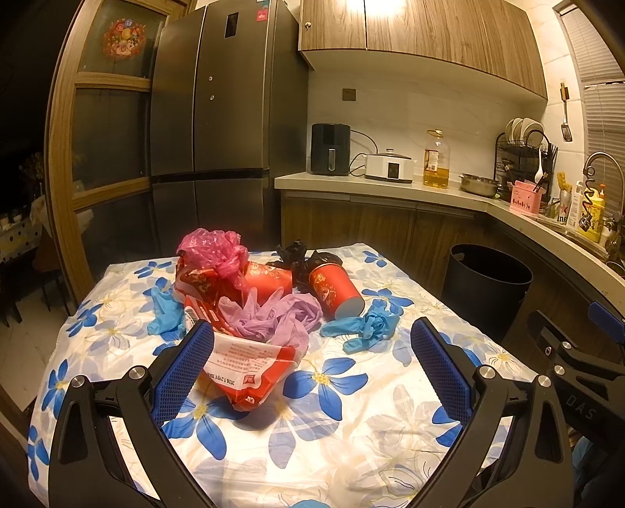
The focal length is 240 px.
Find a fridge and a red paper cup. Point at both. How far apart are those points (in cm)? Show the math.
Fridge: at (229, 110), depth ≈ 84.4 cm
Red paper cup: at (339, 297), depth ≈ 34.8 cm
Offset across the image ≈ 77.5 cm
Depth offset = 84.4 − 34.8 = 49.6 cm
Straight-line distance = √(offset across the image² + depth offset²) = √(77.5² + 49.6²) = 92.0 cm
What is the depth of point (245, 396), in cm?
18.3
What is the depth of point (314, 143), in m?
1.251
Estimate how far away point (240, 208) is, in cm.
100.5
